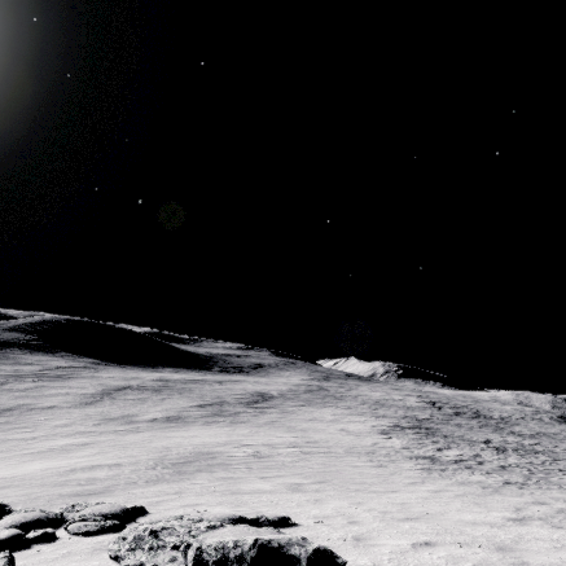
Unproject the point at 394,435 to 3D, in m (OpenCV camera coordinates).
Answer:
(9.15, 12.96, 36.21)

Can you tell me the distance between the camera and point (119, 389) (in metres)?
52.6

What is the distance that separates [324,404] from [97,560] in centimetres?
5094

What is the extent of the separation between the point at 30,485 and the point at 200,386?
4751cm

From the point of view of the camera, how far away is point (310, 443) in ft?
91.7

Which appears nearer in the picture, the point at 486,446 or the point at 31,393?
the point at 486,446

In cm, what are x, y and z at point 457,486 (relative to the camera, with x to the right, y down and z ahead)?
(588, 699, 1495)

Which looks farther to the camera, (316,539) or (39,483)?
(39,483)

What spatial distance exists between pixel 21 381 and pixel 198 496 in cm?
5274

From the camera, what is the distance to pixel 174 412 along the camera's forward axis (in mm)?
39890

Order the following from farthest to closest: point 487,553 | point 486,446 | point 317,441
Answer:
point 486,446, point 317,441, point 487,553

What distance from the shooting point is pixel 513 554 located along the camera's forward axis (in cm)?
656

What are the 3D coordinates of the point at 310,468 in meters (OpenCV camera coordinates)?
(1.08, 8.08, 18.38)

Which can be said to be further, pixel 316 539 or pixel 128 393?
pixel 128 393

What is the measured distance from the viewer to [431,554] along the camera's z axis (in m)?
6.37

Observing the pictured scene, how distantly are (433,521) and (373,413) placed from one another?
44.5m

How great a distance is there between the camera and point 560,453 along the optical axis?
37.9 meters

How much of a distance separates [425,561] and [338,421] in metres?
38.0

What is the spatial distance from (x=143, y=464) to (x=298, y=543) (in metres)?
16.3

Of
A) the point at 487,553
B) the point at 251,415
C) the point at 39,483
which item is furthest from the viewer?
the point at 251,415

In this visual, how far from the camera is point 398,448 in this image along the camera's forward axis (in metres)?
28.6

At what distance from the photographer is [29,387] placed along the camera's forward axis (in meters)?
49.0

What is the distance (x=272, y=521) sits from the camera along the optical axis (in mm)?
8330
